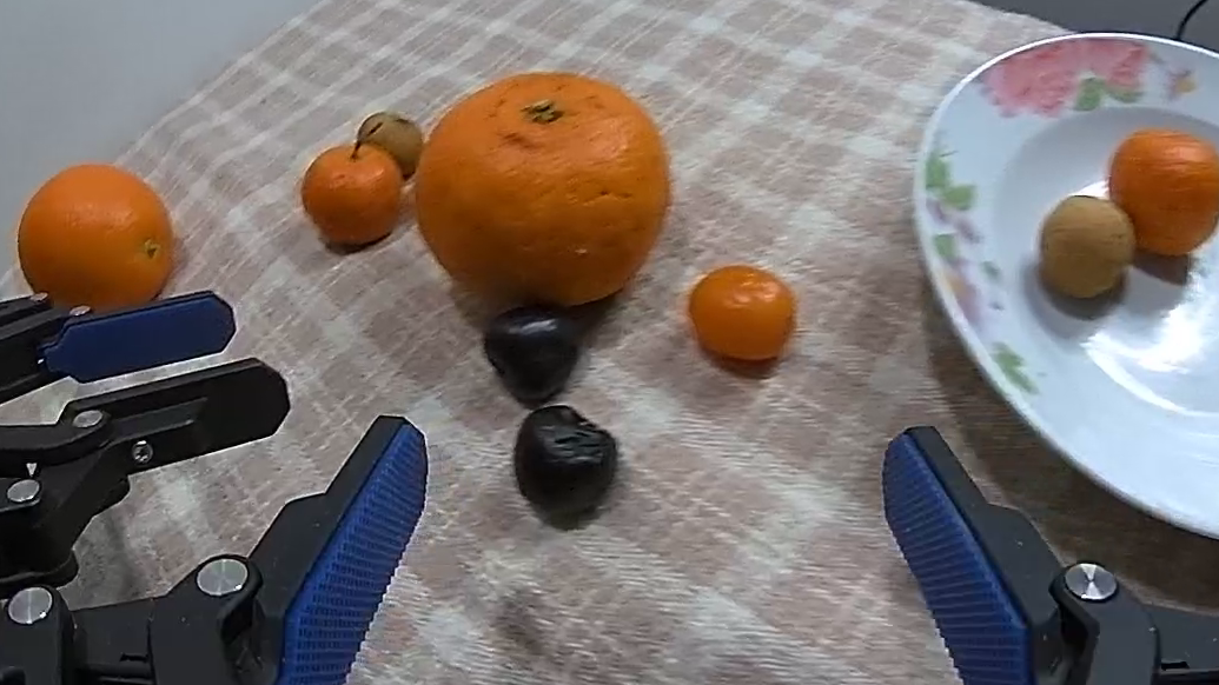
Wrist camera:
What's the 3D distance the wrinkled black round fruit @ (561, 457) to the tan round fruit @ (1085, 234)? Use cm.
~14.3cm
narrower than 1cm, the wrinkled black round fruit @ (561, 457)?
no
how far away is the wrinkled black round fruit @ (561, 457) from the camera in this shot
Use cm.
~15.8cm
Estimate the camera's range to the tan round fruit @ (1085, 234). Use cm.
~16.5cm
